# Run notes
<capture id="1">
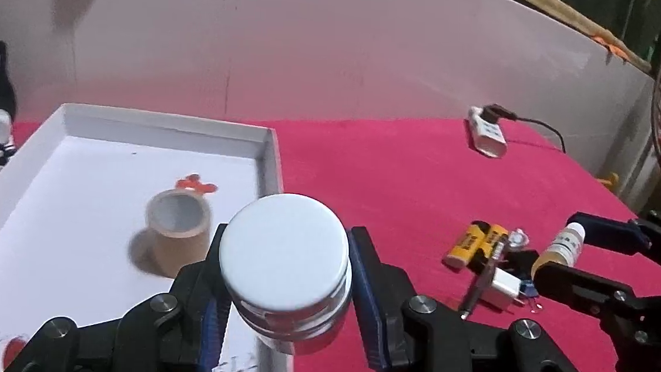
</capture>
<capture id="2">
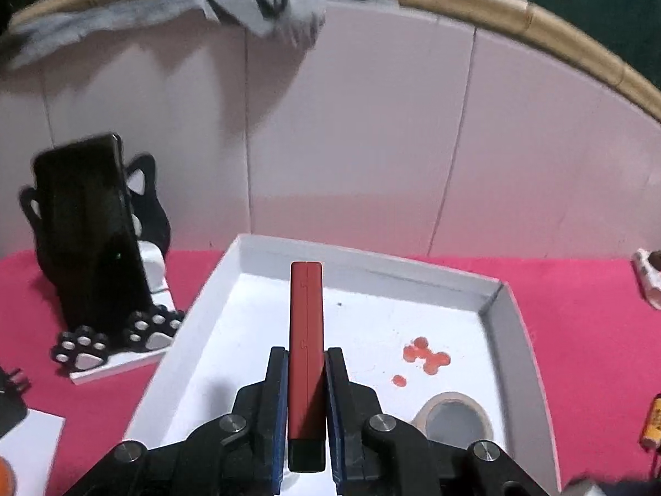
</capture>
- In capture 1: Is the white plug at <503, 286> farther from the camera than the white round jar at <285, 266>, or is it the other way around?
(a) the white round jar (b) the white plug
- b
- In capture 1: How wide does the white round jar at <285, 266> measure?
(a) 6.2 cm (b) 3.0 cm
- b
